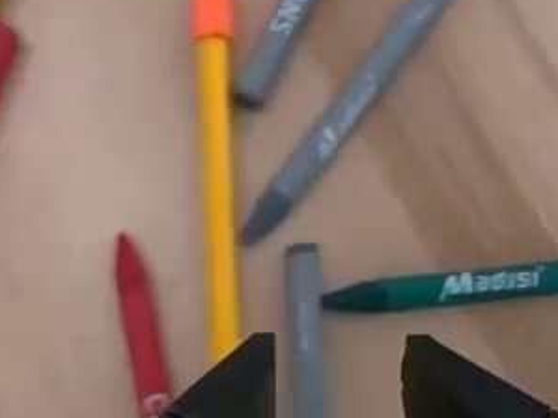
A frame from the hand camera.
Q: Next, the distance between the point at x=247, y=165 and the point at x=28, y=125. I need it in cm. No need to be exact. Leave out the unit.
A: 6
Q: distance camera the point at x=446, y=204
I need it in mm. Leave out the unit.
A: 150
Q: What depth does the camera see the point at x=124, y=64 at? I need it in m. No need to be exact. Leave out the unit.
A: 0.16
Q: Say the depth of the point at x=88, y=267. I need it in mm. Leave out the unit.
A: 149
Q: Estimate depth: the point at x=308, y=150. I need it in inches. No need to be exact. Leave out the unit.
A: 6
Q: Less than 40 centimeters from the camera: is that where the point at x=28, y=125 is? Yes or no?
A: yes
